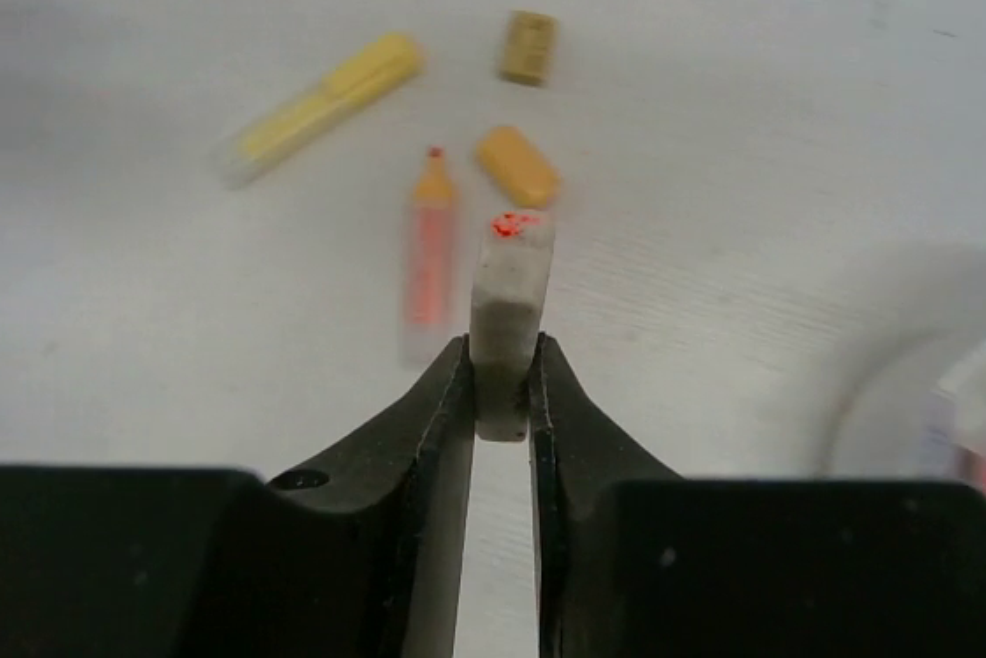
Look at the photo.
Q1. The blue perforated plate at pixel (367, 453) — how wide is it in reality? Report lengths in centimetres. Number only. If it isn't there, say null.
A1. null

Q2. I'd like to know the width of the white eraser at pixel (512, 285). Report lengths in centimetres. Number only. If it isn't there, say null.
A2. 1.2

